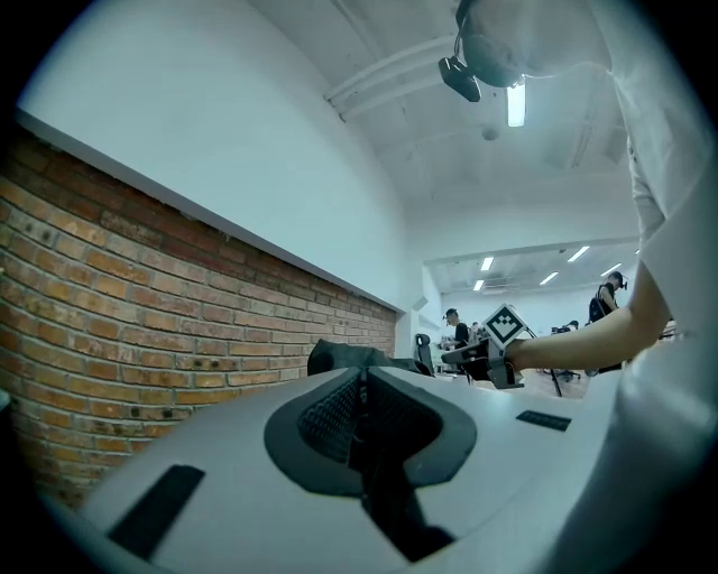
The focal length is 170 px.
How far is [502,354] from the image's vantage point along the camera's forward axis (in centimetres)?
24.8

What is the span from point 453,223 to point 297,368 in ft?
8.011

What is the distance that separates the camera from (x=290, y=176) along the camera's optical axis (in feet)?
2.162

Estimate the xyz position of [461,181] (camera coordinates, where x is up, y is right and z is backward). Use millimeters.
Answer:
(1460, 1418, -1929)

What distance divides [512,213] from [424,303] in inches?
69.88

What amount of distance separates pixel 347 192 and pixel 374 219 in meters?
0.407

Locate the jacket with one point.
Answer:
(336, 358)

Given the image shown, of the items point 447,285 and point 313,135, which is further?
point 447,285

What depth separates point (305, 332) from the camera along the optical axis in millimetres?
841

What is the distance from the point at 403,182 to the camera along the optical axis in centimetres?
203.6

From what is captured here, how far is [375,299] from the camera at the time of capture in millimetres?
1392

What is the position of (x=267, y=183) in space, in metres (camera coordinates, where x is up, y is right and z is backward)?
(0.406, -0.364, -0.562)

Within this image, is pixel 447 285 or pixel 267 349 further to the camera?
pixel 447 285

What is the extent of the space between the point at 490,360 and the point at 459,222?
7.730ft

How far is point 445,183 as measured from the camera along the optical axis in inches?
79.19

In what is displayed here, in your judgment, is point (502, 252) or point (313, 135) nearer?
point (313, 135)

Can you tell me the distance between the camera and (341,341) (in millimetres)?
1094

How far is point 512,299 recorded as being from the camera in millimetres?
4177
